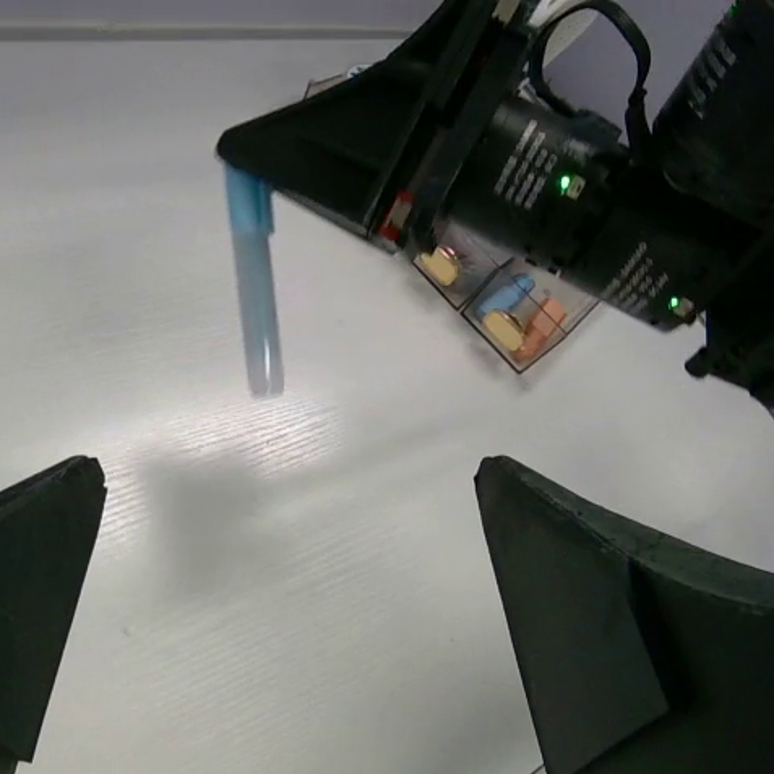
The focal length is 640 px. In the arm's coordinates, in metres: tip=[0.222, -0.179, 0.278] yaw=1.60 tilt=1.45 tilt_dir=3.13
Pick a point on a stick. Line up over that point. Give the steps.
Stick: at (255, 292)
Where the gripper would land: (156, 657)
Error right in the picture ≈ 0.007 m
Error up in the picture ≈ 0.124 m
Picture right, in the arm's axes = (cos(yaw), sin(yaw)) = (cos(1.60), sin(1.60)) = (-0.029, 1.000)
Picture up, in the arm's axes = (-sin(yaw), cos(yaw)) = (-1.000, -0.029)
Move = error right × picture right + error up × picture up = 0.007 × (-0.029, 1.000) + 0.124 × (-1.000, -0.029) = (-0.124, 0.003) m
New position = tip + move = (0.222, -0.179) + (-0.124, 0.003) = (0.098, -0.176) m
Length of the move = √((-0.124)² + 0.003²) = 0.124 m
Lined up to begin with (within 0.02 m)? 0.124 ≥ 0.02, so no
